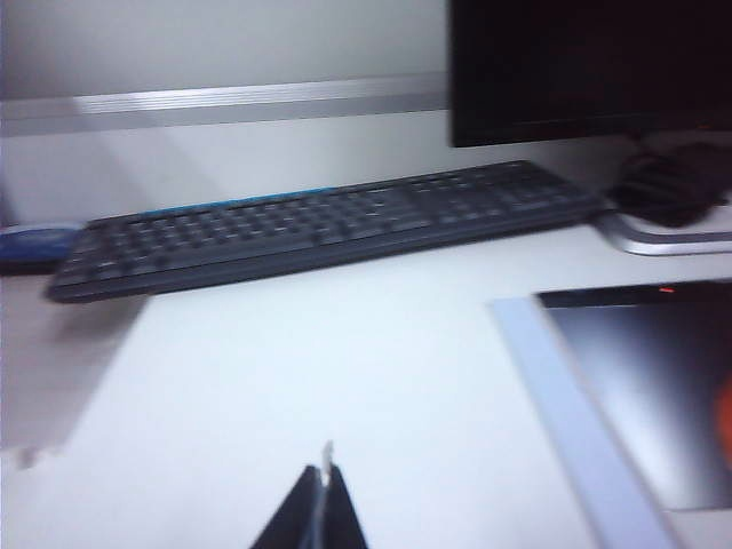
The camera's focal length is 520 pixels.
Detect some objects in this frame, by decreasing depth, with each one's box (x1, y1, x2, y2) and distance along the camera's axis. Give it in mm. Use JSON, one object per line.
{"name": "black keyboard", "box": [47, 161, 603, 302], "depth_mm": 395}
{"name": "black monitor", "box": [451, 0, 732, 146], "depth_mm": 371}
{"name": "black tablet", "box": [539, 280, 732, 510], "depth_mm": 282}

